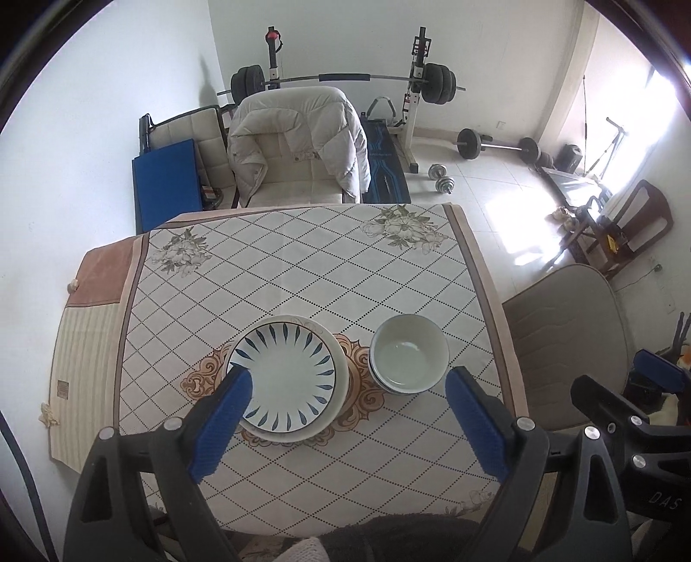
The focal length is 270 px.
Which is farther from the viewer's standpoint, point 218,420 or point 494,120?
point 494,120

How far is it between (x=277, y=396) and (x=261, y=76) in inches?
75.80

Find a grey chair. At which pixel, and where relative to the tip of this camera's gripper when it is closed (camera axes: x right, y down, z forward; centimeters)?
(570, 342), offset (52.8, 7.9, 32.2)

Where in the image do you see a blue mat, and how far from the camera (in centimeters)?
[166, 182], 86.0 centimeters

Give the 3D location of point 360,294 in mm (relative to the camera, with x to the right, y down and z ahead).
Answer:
(25, 1, 505)

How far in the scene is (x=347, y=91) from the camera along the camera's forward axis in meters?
1.627

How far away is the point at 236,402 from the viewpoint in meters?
0.099

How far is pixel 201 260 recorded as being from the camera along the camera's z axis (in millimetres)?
542

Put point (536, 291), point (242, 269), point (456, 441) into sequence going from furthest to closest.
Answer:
point (536, 291)
point (242, 269)
point (456, 441)

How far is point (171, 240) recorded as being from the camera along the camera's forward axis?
574 mm

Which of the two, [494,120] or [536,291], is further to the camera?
[494,120]

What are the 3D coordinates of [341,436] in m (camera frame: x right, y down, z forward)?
(-0.009, 0.231, 0.385)

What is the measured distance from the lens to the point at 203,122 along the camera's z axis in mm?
829

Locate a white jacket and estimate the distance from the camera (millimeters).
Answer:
(298,143), 936 millimeters

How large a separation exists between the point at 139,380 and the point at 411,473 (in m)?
0.558

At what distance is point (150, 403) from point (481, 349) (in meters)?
0.665

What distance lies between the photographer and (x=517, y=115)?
1.752 meters

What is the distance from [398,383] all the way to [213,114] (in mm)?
1175

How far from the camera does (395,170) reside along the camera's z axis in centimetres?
156.4

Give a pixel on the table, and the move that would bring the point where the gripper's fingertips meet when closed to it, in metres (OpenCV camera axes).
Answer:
(302, 268), offset (-0.090, -0.086, 0.401)

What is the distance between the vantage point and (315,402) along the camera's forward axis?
382 mm
